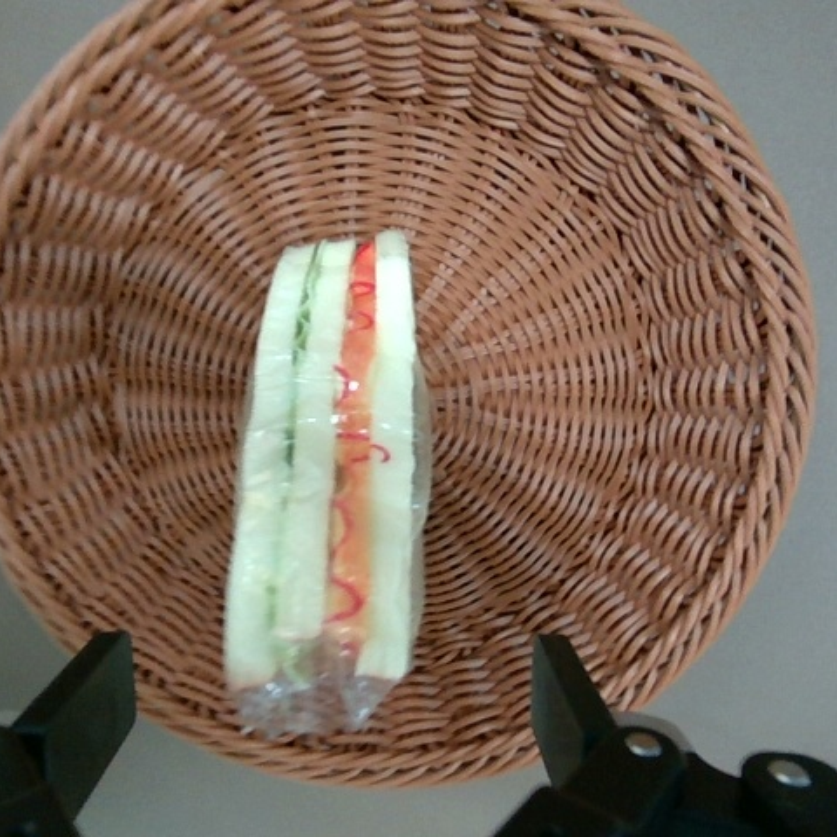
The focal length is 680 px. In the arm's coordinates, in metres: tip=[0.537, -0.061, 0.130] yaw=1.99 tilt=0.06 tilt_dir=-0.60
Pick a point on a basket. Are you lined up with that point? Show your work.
Basket: at (647, 400)
Going straight down, the gripper lands at: (341, 632)
Gap right in the picture ~ 0.109 m
Gap up in the picture ~ 0.040 m
Picture right, in the arm's axes = (cos(yaw), sin(yaw)) = (cos(1.99), sin(1.99)) = (-0.407, 0.913)
Picture up, in the arm's axes = (-sin(yaw), cos(yaw)) = (-0.913, -0.407)
Move = gap right * picture right + gap up * picture up = 0.109 * (-0.407, 0.913) + 0.040 * (-0.913, -0.407) = (-0.081, 0.083) m
Goal = tip + move = (0.537, -0.061) + (-0.081, 0.083) = (0.456, 0.022) m
Length of the move = sqrt((-0.081)**2 + 0.083**2) = 0.116 m
Lined up (within 0.02 m)? 0.116 >= 0.02, so no
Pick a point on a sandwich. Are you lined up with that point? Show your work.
Sandwich: at (328, 506)
Going straight down, the gripper lands at: (341, 632)
Gap right in the picture ~ -0.005 m
Gap up in the picture ~ 0.026 m
Picture right, in the arm's axes = (cos(yaw), sin(yaw)) = (cos(1.99), sin(1.99)) = (-0.407, 0.913)
Picture up, in the arm's axes = (-sin(yaw), cos(yaw)) = (-0.913, -0.407)
Move = gap right * picture right + gap up * picture up = -0.005 * (-0.407, 0.913) + 0.026 * (-0.913, -0.407) = (-0.022, -0.015) m
Goal = tip + move = (0.537, -0.061) + (-0.022, -0.015) = (0.515, -0.076) m
Length of the move = sqrt((-0.022)**2 + (-0.015)**2) = 0.027 m
Lined up (within 0.02 m)? 0.027 >= 0.02, so no
